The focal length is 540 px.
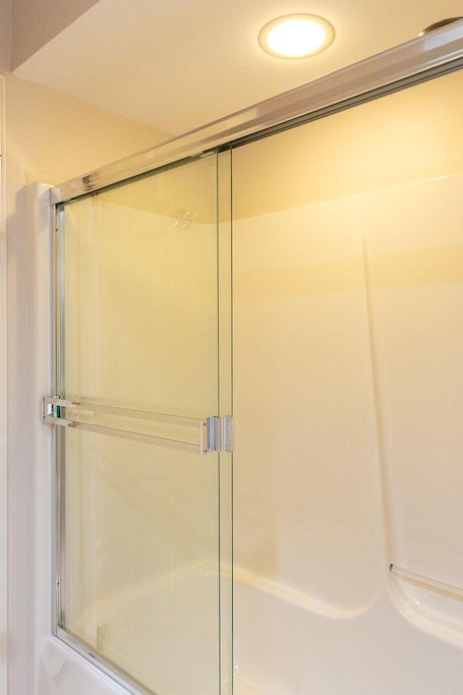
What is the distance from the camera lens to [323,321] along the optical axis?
195 centimetres

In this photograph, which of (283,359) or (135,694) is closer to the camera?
(135,694)

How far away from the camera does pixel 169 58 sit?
165 cm

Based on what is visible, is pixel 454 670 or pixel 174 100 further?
pixel 174 100

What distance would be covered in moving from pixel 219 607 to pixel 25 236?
1.22 metres

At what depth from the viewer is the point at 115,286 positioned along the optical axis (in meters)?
1.58

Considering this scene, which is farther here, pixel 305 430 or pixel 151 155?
pixel 305 430

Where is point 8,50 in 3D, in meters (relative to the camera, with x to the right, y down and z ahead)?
(-0.69, -0.92, 1.73)

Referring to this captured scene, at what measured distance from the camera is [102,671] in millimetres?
1474

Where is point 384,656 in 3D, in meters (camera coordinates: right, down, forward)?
(0.48, 0.97, 1.68)

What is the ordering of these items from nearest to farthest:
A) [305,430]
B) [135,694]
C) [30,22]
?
1. [135,694]
2. [30,22]
3. [305,430]

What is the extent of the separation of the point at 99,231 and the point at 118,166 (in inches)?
8.9

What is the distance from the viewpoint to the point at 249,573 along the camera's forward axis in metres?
2.11

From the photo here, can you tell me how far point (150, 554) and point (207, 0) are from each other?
143cm

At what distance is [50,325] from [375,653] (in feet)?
4.80

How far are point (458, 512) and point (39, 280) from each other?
4.75 feet

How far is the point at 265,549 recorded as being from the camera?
209 centimetres

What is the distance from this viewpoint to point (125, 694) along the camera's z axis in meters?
1.37

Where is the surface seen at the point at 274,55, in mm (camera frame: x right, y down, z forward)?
(130, -876, 1649)

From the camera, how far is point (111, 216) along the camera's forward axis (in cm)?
158

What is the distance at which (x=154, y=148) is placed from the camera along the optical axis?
4.52 feet

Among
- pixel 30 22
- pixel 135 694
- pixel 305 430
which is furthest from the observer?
pixel 305 430

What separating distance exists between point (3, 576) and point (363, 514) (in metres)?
1.17
